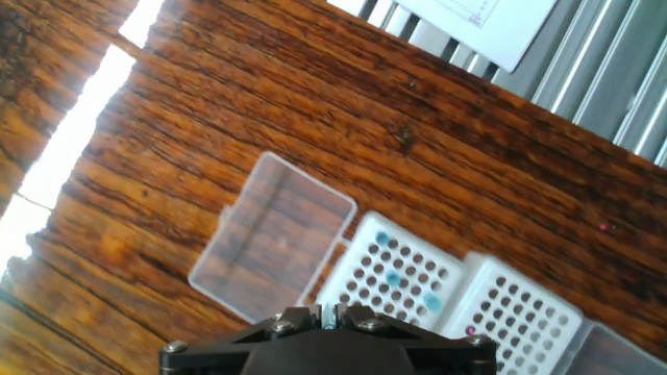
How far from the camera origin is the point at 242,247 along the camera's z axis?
39.1cm

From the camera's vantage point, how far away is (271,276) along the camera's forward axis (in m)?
0.393

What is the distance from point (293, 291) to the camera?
393mm

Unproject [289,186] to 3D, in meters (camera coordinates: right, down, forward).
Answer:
(-0.040, 0.003, 0.394)

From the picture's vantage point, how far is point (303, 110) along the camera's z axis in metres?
0.403

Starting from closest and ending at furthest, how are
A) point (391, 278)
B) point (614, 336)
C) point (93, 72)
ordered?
point (391, 278)
point (614, 336)
point (93, 72)

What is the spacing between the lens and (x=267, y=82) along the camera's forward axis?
0.405 meters

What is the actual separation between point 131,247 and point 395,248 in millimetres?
224

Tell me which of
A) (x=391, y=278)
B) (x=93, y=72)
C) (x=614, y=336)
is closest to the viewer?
(x=391, y=278)

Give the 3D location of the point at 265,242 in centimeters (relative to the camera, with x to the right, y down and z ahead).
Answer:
(-6.0, 4.9, 39.4)

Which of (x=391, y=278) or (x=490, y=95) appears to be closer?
(x=391, y=278)

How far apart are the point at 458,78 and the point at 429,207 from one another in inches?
4.45

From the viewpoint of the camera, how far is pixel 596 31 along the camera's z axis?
404 millimetres

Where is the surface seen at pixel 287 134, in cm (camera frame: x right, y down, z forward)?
(-4.2, -4.2, 40.3)

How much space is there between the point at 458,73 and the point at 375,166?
4.18 inches

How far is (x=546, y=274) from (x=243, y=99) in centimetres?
29.5

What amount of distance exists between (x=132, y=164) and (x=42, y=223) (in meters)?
0.091

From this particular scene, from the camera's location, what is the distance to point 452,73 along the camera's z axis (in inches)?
15.88

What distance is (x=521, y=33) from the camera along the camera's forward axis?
0.404 metres

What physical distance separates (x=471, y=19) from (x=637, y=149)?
0.585 ft

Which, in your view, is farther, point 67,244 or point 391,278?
point 67,244

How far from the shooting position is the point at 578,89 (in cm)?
40.2

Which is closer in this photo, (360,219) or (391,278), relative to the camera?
(391,278)
